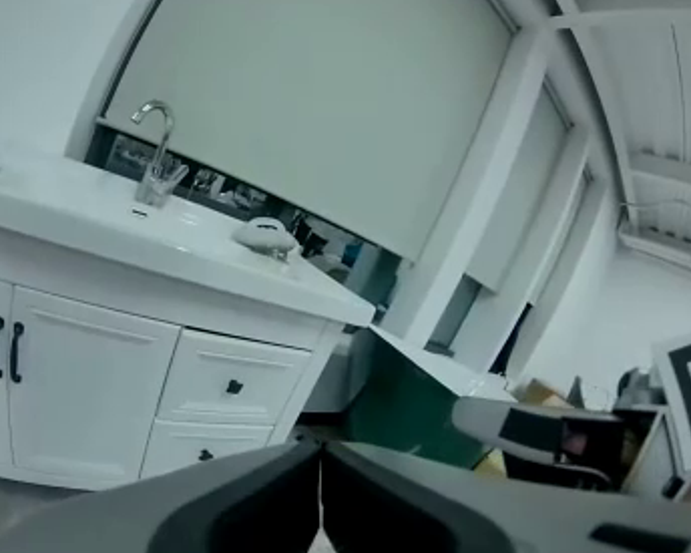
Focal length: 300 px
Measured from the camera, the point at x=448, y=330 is 245 cm away.
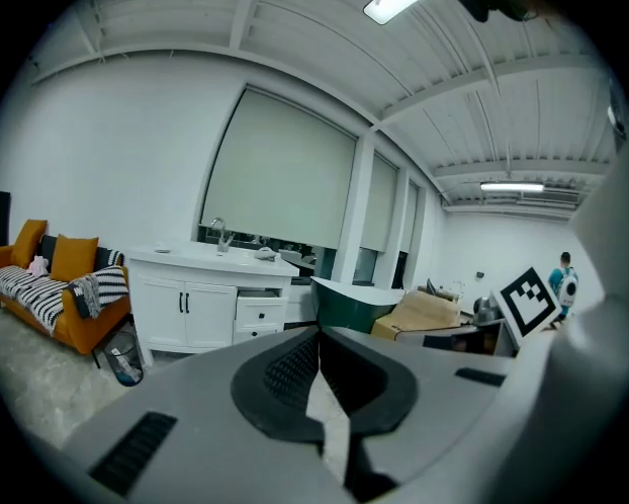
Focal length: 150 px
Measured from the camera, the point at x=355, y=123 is 167 cm away.
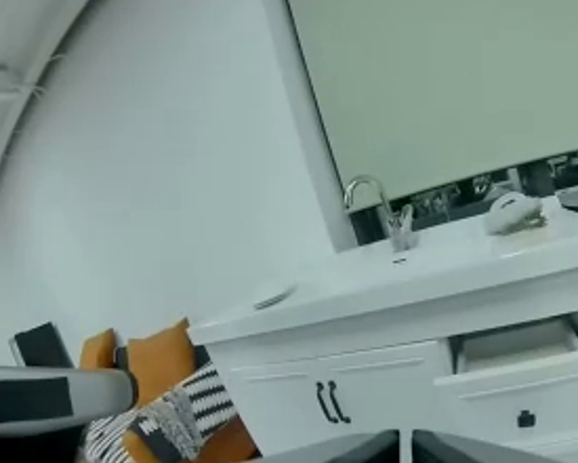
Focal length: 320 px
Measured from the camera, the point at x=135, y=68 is 168 cm away.
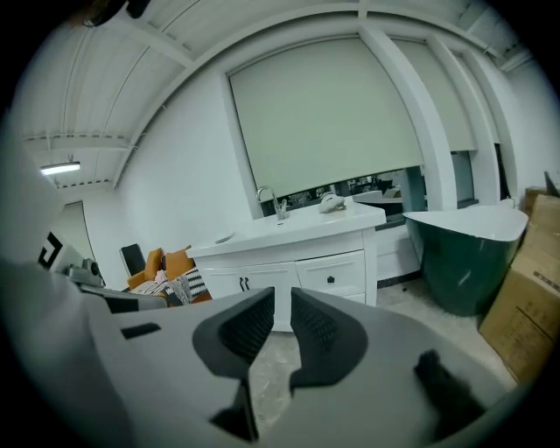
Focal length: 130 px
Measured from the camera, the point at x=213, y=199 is 117 cm away.
